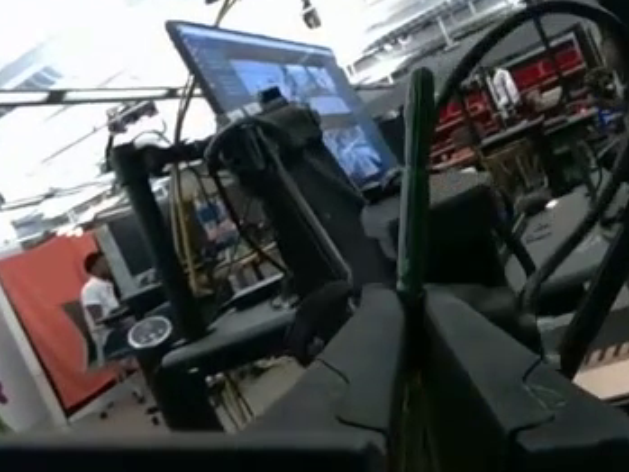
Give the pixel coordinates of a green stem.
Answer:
(411,204)

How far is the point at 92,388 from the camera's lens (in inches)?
222.35

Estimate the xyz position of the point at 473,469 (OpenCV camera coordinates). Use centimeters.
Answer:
(1.9, 2.8, 7.1)

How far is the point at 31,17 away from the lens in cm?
396.6

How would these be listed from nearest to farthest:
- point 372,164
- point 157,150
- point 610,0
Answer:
point 610,0
point 157,150
point 372,164

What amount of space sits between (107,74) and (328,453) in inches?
187.53

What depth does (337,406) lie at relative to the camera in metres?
0.06

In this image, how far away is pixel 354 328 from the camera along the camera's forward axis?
3.39 inches

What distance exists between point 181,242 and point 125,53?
141.08 inches

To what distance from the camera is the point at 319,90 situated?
1334 mm

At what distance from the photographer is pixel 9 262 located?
17.979 ft

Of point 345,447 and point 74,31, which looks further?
point 74,31

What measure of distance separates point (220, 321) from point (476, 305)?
1.05 metres

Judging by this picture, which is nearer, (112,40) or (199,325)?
(199,325)

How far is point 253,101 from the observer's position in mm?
1037

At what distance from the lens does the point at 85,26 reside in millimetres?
4096

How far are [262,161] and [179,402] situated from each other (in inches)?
52.38

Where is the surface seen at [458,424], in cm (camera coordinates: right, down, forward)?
(1.9, 2.5, 7.6)
